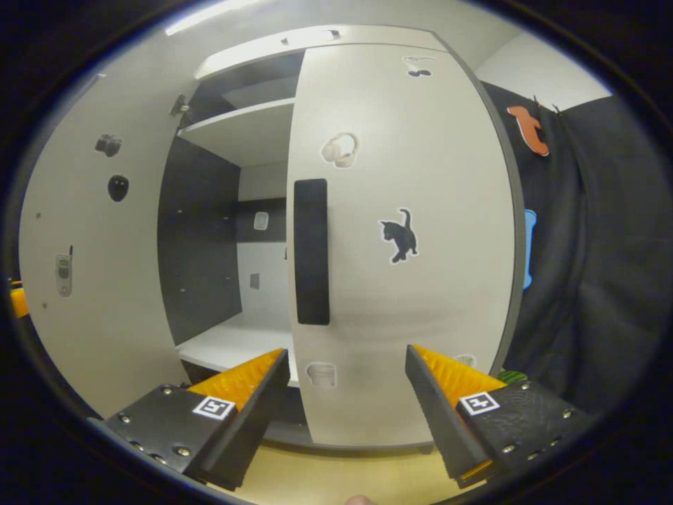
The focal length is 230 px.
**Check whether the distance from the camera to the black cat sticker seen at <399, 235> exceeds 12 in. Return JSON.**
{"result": false}

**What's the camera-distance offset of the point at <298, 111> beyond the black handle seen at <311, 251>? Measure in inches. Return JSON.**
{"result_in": 1.1}

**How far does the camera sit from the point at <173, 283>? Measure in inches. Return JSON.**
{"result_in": 12.4}

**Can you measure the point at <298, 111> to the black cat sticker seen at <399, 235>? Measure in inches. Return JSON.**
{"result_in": 8.1}

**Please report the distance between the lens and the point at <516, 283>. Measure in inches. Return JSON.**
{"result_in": 7.5}

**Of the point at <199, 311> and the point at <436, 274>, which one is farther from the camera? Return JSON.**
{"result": "point at <199, 311>"}

